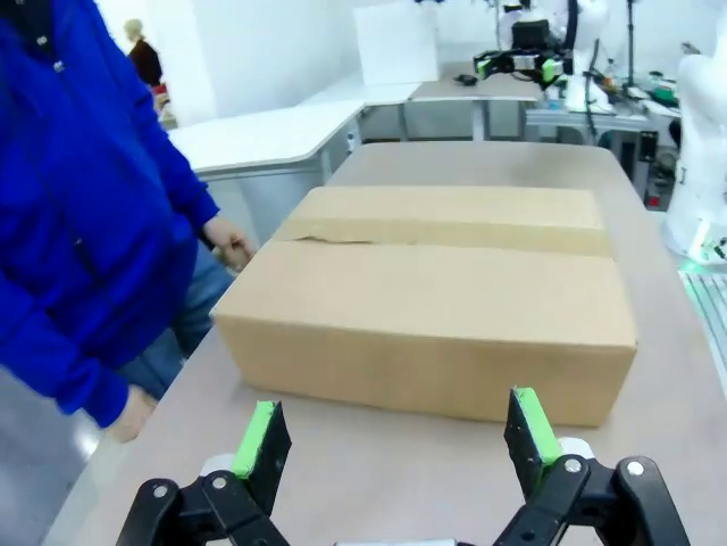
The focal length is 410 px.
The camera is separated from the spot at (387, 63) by 1.93 m.
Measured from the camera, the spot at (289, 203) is 2.08 m away.
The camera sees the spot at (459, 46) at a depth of 2.58 m.
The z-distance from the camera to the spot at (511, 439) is 0.13 m.
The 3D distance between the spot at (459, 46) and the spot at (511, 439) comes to 3.06 m.
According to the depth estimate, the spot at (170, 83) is 1.83 m from the camera.
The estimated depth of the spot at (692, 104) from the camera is 0.53 m.
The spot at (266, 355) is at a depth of 0.36 m.
